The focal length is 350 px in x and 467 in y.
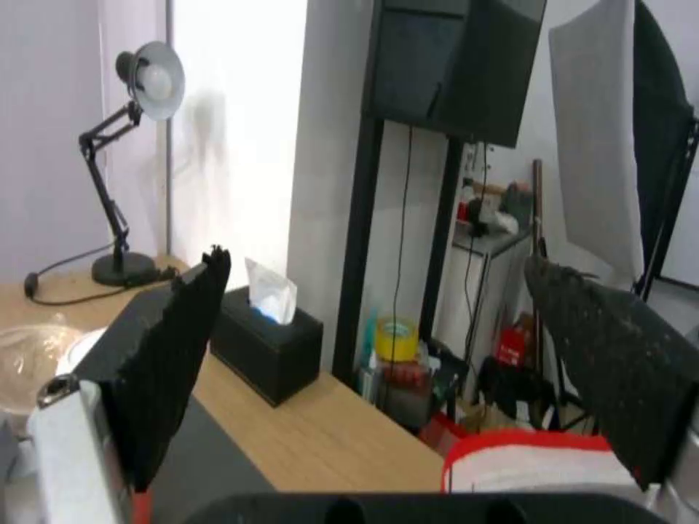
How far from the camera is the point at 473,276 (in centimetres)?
163.9

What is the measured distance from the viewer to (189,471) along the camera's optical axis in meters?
0.508

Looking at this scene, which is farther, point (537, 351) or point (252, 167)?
point (537, 351)

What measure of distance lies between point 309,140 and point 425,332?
0.805 m

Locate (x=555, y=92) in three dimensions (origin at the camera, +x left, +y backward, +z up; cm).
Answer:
(-82.8, -141.0, 50.9)

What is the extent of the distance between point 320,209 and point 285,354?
0.304 meters

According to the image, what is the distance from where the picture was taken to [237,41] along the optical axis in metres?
0.822

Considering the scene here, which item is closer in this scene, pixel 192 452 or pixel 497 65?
pixel 192 452

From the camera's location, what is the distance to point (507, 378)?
198.2 cm

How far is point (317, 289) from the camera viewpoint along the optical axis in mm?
891

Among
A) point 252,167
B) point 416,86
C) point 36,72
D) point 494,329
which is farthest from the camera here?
point 494,329

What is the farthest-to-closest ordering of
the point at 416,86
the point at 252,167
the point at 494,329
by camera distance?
the point at 494,329, the point at 252,167, the point at 416,86

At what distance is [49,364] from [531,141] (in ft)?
8.126

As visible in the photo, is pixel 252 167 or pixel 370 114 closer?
pixel 370 114

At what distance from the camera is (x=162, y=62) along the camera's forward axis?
0.768 meters

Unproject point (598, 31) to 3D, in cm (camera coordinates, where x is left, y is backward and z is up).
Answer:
(-78.3, -110.1, 54.3)

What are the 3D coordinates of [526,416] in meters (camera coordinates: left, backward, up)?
(-0.942, -1.880, -0.627)

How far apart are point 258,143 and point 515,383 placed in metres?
1.814

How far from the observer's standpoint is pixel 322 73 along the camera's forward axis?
2.438 feet

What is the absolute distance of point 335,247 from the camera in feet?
2.950

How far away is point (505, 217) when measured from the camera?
1.939m

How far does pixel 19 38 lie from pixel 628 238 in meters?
1.906

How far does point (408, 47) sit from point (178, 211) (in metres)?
0.792
